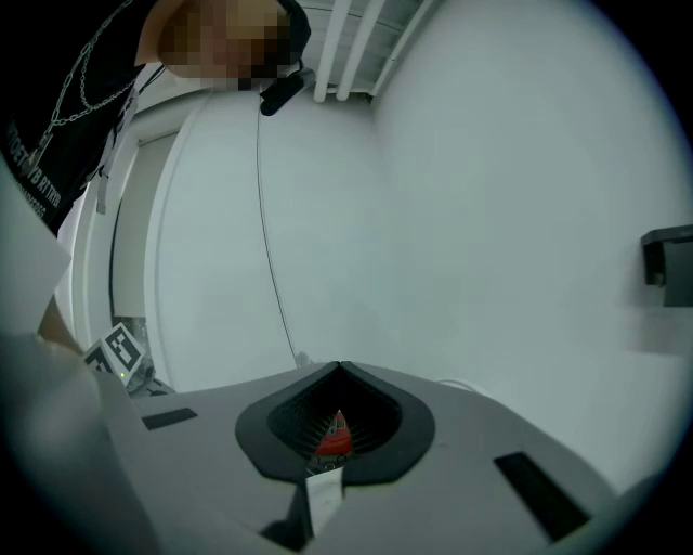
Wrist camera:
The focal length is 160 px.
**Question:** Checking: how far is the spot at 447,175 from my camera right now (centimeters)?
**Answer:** 56.5cm.

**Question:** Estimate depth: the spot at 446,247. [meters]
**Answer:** 0.637m.

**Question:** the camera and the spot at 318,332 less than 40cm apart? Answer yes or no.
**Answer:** No.

